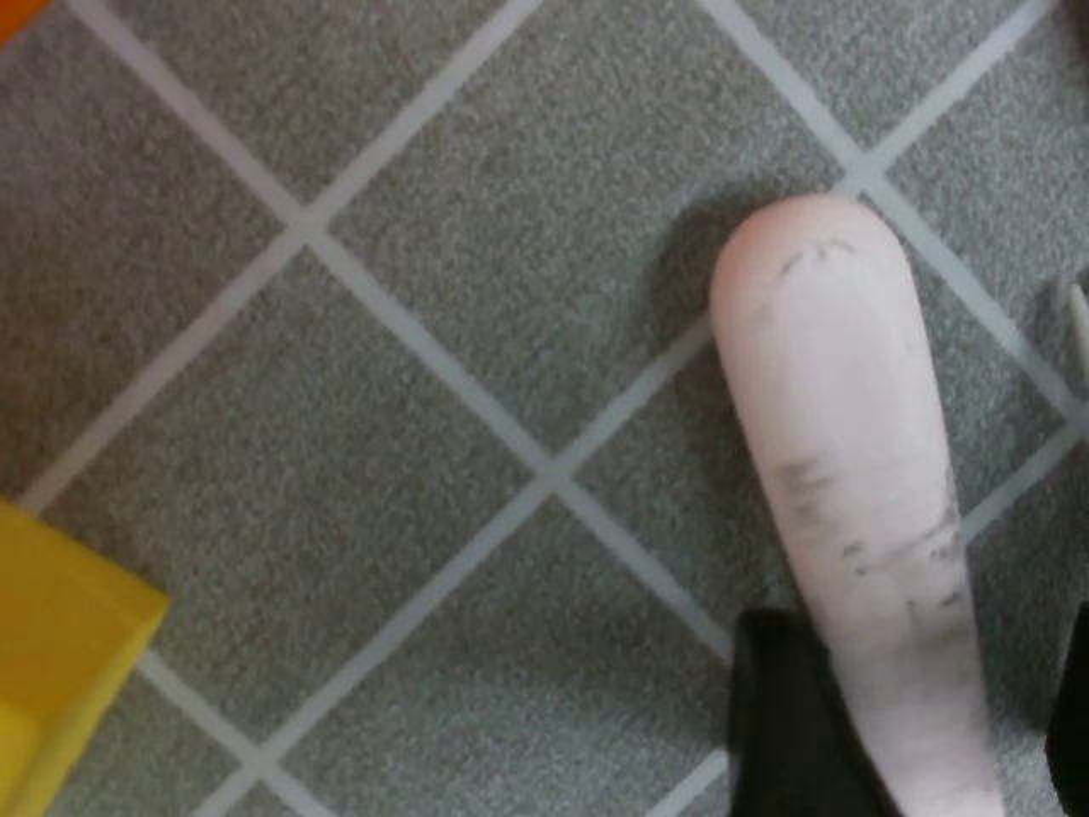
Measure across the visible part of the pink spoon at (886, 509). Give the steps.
Actual size ≈ 1.9 cm
Endpoints: (779, 538), (955, 492)
Size in the image = √((955 − 779)² + (538 − 492)²) = 182 px
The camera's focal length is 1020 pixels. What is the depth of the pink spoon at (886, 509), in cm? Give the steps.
Depth = focal length × actual size / size in the image = 1020 × 1.9 / 182 = 10.6 cm
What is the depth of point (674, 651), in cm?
12.9
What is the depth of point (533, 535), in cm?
12.6
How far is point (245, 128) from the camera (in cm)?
11.7
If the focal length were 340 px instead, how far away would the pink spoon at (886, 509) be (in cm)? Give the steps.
Depth = focal length × actual size / size in the image = 340 × 1.9 / 182 = 3.5 cm
